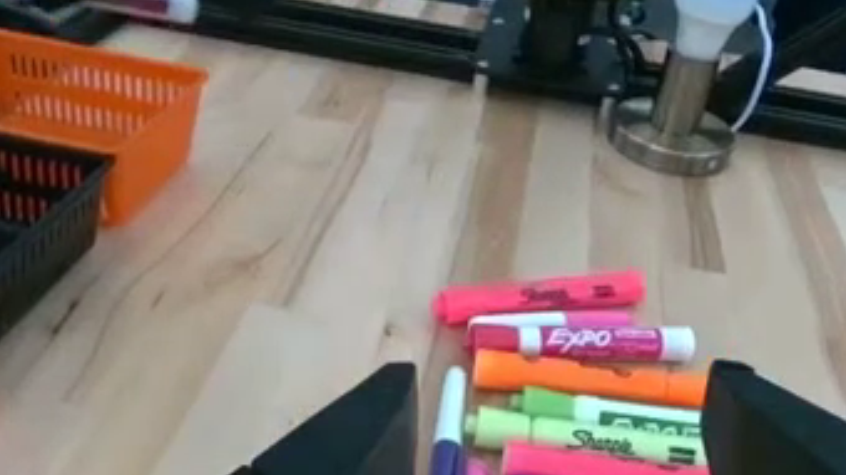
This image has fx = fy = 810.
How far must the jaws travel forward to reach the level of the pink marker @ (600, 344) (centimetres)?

27.3 cm

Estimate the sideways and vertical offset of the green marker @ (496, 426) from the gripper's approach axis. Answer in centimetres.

1.0 cm to the left and 13.3 cm down

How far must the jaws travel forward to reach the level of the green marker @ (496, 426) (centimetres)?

21.2 cm

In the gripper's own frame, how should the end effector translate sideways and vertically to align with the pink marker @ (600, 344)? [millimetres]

43 mm to the right and 122 mm down

